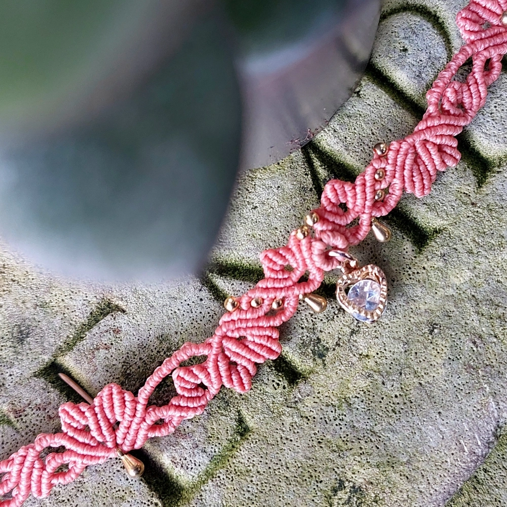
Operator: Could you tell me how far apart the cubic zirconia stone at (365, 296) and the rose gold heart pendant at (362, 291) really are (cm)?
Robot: 0.1 centimetres
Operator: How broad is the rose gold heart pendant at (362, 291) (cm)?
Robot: 0.8 centimetres
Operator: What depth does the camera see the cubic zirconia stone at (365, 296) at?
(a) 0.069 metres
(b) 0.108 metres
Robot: b
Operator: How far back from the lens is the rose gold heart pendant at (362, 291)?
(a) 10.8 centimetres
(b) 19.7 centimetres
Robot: a
